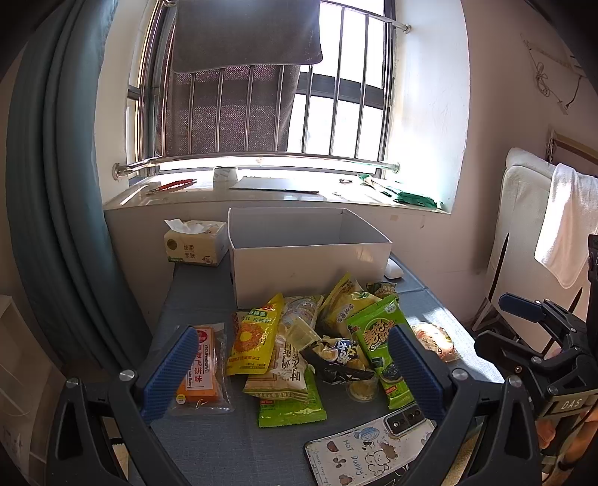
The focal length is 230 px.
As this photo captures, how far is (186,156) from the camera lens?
2.810 ft

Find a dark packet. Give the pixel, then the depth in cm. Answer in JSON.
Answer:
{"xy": [338, 357], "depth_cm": 24.7}

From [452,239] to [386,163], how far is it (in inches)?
19.73

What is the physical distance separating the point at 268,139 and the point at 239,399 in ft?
3.14

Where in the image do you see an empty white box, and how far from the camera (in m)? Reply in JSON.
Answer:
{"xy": [307, 269], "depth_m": 0.381}

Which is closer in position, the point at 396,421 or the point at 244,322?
the point at 396,421

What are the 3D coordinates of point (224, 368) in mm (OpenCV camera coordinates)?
(-96, 150, 283)

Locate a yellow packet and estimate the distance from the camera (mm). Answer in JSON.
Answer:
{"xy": [254, 340], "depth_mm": 273}

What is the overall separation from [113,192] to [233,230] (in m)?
0.54

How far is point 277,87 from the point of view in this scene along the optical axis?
777 mm

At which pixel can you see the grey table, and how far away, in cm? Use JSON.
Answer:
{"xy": [209, 445], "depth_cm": 18.0}

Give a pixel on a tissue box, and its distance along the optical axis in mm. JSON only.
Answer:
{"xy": [194, 243], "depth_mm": 470}

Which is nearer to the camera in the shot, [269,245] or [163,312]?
[163,312]

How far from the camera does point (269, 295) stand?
1.282 ft

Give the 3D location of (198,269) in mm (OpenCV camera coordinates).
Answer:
(-215, 23, 485)

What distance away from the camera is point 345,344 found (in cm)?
25.9

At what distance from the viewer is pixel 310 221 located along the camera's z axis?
0.56 metres

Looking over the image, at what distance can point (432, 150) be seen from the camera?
0.75 m

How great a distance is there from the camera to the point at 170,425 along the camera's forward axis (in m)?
0.19

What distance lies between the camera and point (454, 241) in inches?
30.58

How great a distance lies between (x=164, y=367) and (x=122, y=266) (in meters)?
0.71

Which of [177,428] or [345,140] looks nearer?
[177,428]

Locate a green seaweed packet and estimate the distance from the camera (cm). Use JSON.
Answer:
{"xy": [381, 344], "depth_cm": 27.5}
